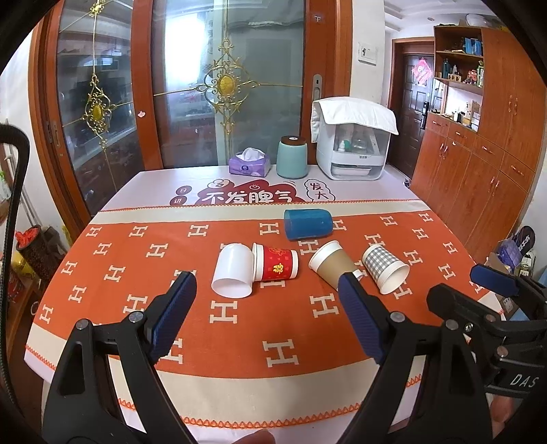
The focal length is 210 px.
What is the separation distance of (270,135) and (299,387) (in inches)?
33.24

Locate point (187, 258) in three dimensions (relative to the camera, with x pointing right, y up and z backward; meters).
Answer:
(-0.172, -0.093, -0.419)

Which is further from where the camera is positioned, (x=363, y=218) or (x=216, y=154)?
(x=216, y=154)

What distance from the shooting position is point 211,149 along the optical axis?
0.840 meters

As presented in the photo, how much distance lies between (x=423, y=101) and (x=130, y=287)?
11.443 ft

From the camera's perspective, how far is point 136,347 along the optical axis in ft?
0.176

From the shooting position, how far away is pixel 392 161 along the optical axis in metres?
3.030

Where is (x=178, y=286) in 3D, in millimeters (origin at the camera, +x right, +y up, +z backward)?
(-45, -36, -95)

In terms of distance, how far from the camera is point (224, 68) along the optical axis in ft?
2.104

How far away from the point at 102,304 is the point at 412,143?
355.2 cm

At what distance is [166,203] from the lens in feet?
1.952

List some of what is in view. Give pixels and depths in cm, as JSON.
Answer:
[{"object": "blue cup", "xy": [307, 223], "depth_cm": 45.2}, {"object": "red cup", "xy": [277, 266], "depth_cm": 34.9}, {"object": "orange-clothed bench", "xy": [239, 341], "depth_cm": 27.9}, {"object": "white cup", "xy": [232, 271], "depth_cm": 32.7}, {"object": "brown-sleeved cup", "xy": [330, 266], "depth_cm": 34.7}, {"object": "checked cup", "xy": [384, 268], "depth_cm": 32.9}]

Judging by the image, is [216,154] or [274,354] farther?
[216,154]

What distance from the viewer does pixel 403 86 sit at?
237.2 centimetres

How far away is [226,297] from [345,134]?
0.622 m

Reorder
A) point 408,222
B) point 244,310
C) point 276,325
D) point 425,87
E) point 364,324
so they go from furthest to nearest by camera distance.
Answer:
1. point 425,87
2. point 408,222
3. point 244,310
4. point 276,325
5. point 364,324

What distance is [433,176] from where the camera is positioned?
1.704 meters

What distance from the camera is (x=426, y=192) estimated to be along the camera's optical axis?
184.3 cm
